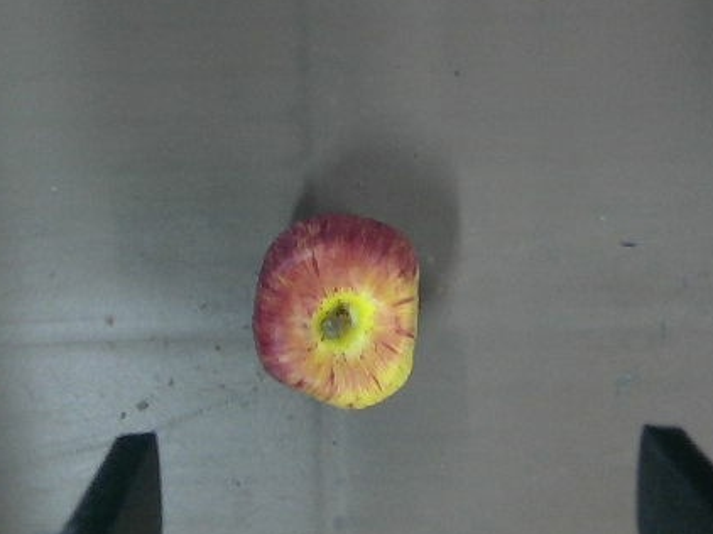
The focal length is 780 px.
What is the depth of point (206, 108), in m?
0.32
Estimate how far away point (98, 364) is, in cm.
33.4
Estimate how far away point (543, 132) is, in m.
0.32
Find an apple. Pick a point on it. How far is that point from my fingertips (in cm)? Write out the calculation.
Where the fingertips would meet: at (395, 454), depth ≈ 16.0 cm
Apple: at (338, 279), depth ≈ 27.0 cm
Forward = object depth − fingertip depth = 27.0 − 16.0 = 11.0 cm
Right of the fingertips ≈ -1.2 cm
Down from the fingertips ≈ -1.9 cm
Distance = √(forward² + right² + down²) = √(11.0² + (-1.2)² + (-1.9)²) = 11.2 cm
